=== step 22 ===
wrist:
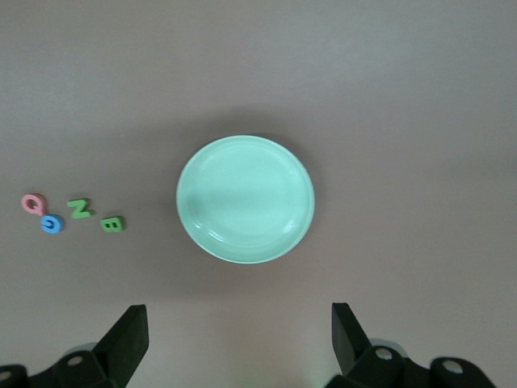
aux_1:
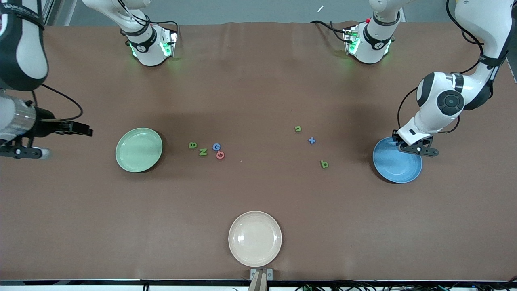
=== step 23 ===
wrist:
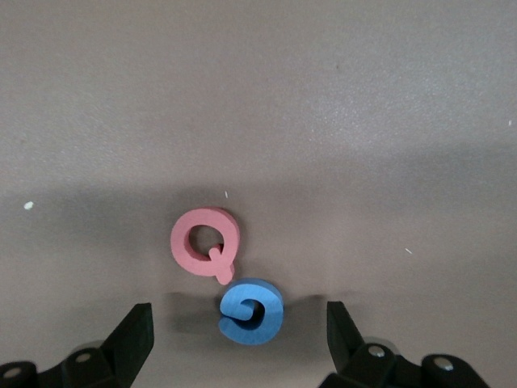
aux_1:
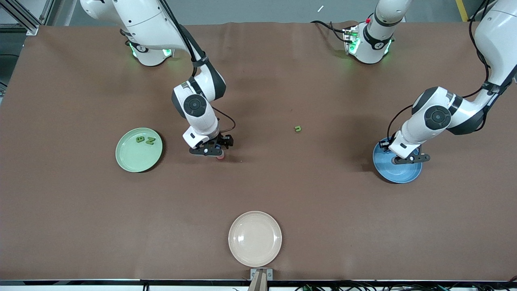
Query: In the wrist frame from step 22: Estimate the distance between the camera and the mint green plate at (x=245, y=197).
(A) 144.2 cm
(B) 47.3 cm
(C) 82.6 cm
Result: B
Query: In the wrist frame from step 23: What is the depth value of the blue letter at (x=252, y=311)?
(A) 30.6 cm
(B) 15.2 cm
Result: B
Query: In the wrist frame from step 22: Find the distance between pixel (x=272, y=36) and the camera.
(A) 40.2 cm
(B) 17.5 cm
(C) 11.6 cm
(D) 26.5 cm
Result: A
